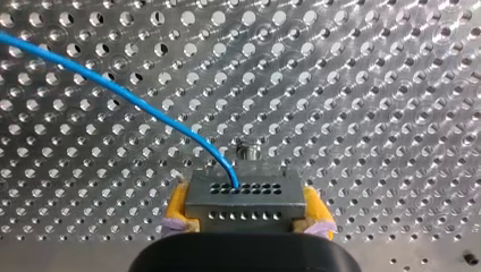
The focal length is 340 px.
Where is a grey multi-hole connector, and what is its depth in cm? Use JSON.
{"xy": [258, 207], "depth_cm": 11.4}
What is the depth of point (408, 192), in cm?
27.9
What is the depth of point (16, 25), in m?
0.224
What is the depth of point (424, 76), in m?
0.236
